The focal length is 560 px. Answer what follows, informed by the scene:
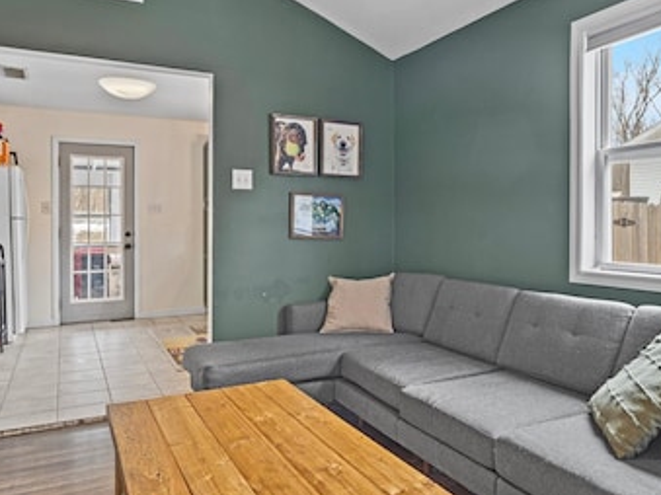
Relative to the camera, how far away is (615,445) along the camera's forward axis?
5.73 feet

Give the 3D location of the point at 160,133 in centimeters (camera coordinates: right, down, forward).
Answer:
(-203, -139, 686)

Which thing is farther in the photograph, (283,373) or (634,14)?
(283,373)

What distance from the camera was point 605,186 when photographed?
2.74 meters

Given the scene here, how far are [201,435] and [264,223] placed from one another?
2.16m

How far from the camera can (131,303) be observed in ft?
22.5

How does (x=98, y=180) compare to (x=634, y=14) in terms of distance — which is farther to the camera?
(x=98, y=180)

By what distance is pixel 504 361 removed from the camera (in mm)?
2766

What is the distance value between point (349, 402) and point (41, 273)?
4762 mm

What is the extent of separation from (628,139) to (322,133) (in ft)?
6.86

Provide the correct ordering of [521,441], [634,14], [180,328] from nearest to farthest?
[521,441] < [634,14] < [180,328]

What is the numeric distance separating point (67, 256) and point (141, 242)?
79 centimetres

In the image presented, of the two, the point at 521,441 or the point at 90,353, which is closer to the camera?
the point at 521,441

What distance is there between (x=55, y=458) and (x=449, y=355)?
2077 millimetres

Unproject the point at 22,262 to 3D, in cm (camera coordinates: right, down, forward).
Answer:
(-306, 13, 586)

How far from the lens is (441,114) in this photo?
150 inches

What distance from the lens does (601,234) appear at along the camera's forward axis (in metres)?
2.77

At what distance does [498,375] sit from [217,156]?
7.38 ft

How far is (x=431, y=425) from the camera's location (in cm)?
232

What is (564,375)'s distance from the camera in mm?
2417

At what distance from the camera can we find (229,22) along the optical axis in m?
3.72

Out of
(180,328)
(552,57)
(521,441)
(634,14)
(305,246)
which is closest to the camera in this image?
(521,441)

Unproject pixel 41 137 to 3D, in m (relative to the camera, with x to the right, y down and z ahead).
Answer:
(-3.16, -1.23, 6.36)
